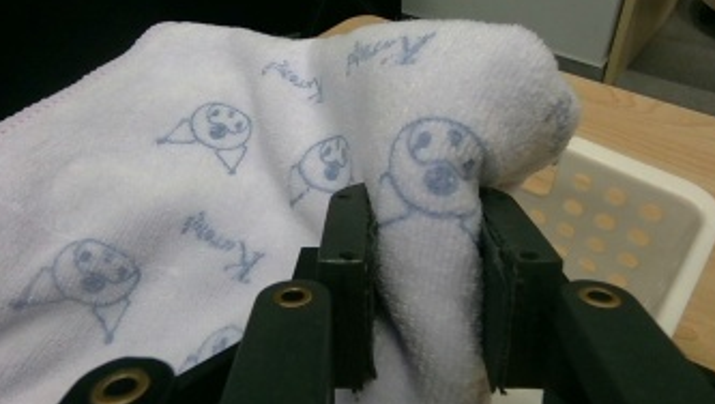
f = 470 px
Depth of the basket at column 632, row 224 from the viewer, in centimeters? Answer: 19.6 cm
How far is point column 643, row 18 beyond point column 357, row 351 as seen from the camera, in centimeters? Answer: 118.0 cm
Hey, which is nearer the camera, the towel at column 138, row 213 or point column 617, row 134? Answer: The towel at column 138, row 213
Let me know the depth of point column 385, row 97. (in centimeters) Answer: 9.6 cm
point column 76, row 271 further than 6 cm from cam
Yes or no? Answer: Yes
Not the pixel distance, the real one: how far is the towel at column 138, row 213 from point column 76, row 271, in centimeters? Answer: 1.8 cm
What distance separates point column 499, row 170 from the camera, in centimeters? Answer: 9.3 cm
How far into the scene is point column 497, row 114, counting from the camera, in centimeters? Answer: 8.9 cm
